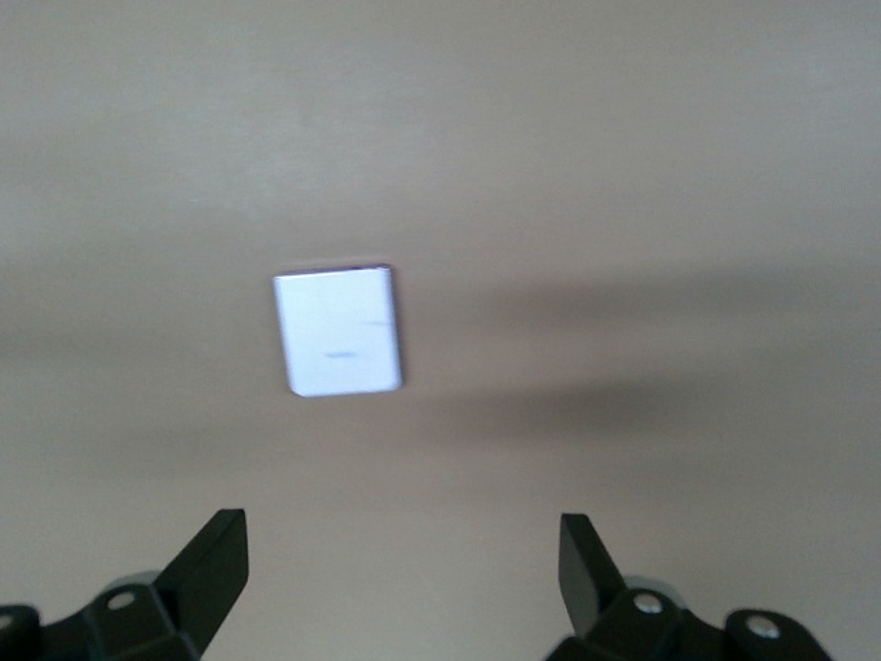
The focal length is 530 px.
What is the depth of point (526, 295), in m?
0.361
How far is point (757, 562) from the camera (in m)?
0.401
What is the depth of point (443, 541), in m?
0.408
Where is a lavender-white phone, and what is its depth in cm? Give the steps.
Pixel: (340, 331)
Edges: (332, 270), (344, 395)
Apparent size = sqrt((344 - 332)^2 + (395 - 270)^2) = 126 px
True size: about 8.8 cm
Depth = focal length * true size / apparent size = 530 * 8.8 / 126 = 37.0 cm
